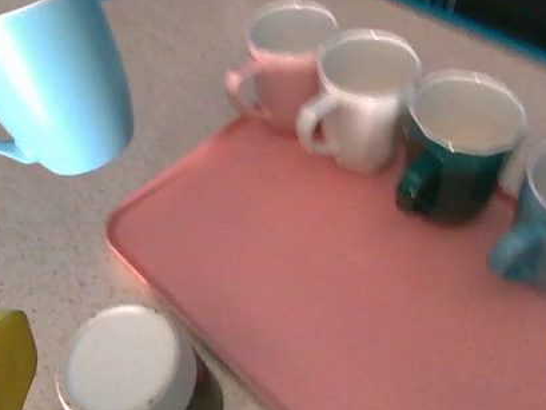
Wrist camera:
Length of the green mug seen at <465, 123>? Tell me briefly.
Estimated 12.2 cm.
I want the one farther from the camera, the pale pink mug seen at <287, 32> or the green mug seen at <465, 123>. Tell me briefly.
the pale pink mug
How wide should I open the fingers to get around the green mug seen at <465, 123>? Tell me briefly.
Around 7.4 cm across.
